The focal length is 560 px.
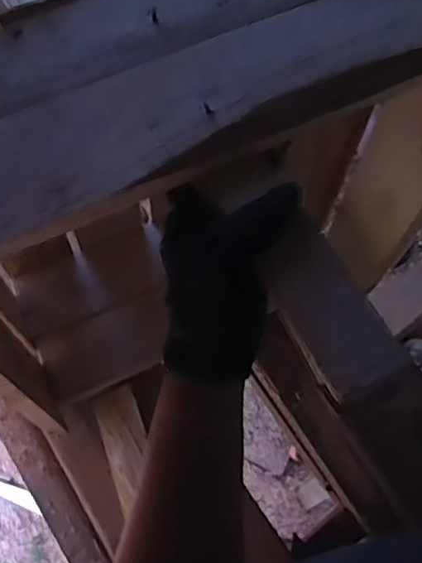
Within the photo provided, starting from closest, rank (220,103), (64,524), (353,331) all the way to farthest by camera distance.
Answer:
(353,331) < (220,103) < (64,524)

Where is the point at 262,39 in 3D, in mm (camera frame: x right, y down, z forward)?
(37, -176, 410)

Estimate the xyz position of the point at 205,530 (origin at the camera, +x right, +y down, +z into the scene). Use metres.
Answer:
(-0.004, 0.176, 0.401)

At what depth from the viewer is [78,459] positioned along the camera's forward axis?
0.662 m

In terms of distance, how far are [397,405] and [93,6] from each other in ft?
1.766

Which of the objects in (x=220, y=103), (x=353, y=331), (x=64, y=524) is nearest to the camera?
(x=353, y=331)

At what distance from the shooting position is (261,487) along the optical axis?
1.297 meters

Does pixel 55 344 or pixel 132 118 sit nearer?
pixel 132 118

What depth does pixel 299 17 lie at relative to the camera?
1.377 ft

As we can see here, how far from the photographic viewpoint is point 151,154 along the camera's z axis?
0.368m

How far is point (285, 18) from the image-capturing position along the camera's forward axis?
1.377 feet

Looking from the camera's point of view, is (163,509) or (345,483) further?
(345,483)

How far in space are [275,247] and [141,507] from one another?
8.03 inches

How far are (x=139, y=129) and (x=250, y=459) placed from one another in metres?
1.061

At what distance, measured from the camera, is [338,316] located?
34.9cm

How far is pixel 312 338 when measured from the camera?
34.8 cm

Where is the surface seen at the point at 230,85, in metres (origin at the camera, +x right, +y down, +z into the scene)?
(0.013, -0.135, 0.389)

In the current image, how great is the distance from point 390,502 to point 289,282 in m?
0.399

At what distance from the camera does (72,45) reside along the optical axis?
15.80 inches

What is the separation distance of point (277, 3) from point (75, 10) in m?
0.153

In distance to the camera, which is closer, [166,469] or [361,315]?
[361,315]

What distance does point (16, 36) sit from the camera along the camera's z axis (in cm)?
41.1

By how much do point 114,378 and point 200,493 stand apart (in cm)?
30.8
